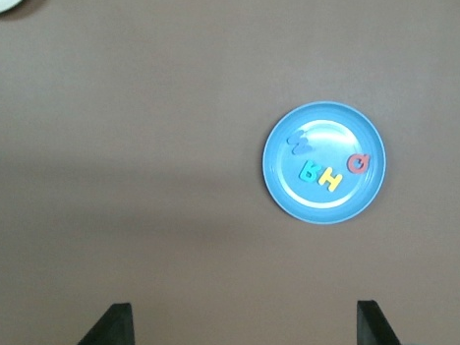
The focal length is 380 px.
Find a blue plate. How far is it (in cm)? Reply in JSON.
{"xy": [348, 128], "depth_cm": 62.5}
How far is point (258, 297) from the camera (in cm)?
66.1
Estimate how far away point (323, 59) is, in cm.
61.8
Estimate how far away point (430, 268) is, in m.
0.656
